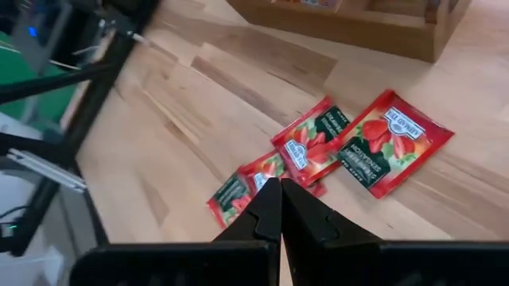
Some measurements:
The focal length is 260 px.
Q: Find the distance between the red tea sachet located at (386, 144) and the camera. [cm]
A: Close to 21.5 cm.
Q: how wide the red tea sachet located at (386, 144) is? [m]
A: I'd put it at 0.074 m.
